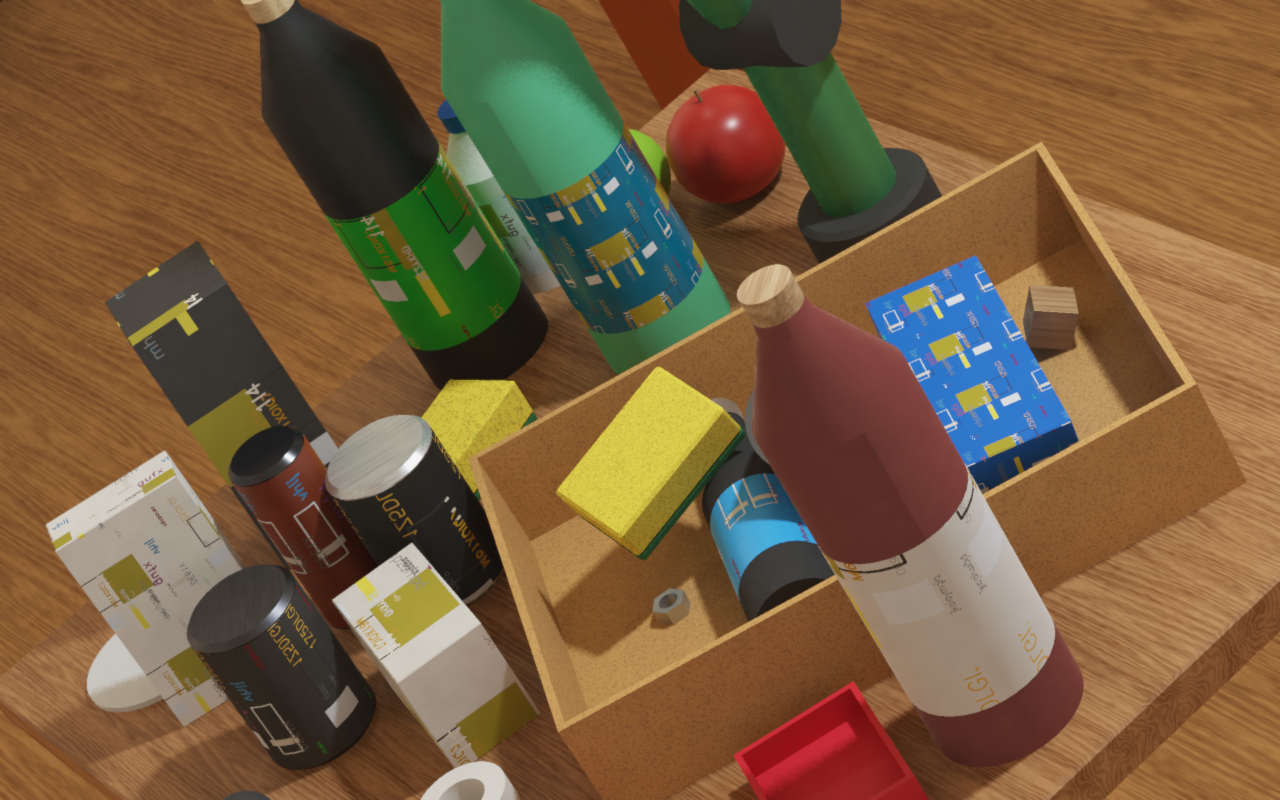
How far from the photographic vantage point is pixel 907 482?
2.13 meters

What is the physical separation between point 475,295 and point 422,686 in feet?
1.27

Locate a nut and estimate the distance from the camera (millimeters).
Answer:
[671, 606], 2459 millimeters

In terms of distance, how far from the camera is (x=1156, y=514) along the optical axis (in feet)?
7.61

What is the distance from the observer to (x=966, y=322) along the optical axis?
7.947 ft

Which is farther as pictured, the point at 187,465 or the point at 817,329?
the point at 187,465

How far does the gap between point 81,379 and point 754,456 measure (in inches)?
94.78

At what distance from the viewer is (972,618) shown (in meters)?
2.18

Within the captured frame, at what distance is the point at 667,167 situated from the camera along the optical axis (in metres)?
2.81

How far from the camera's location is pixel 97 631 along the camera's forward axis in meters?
2.76

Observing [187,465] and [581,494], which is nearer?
[581,494]

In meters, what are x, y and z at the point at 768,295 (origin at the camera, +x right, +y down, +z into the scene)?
(0.064, -0.052, 2.095)

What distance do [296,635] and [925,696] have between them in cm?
44.1

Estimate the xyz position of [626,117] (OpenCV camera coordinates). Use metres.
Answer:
(-0.015, -0.313, 4.630)

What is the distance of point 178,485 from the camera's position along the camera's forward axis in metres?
2.55

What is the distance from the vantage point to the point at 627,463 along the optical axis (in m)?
2.45

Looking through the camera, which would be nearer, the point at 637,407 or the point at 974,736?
the point at 974,736

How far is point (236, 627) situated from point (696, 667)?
1.043ft
